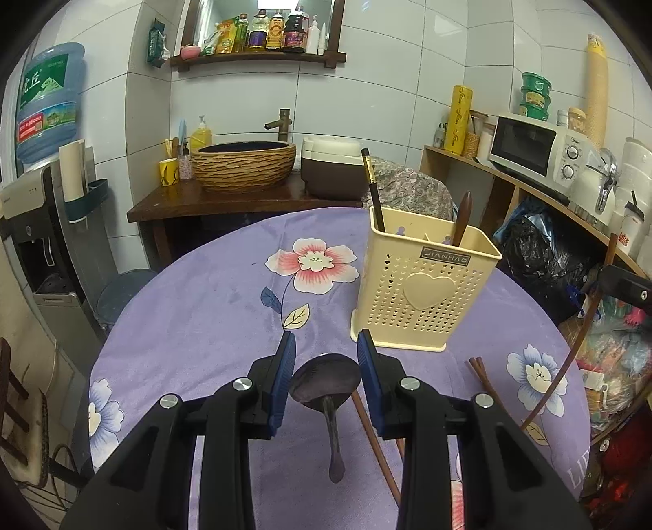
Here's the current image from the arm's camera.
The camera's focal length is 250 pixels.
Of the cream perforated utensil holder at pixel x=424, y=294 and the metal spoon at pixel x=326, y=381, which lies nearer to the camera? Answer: The metal spoon is the nearer one.
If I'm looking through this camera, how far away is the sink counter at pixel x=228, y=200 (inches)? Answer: 27.4 inches.
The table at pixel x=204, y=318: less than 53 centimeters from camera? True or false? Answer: True.
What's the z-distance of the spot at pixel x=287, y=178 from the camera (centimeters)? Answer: It's about 91.9 centimeters away.
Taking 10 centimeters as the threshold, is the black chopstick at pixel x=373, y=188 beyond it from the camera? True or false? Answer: True.
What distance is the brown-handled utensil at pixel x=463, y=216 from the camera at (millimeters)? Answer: About 249 millimeters from the camera.
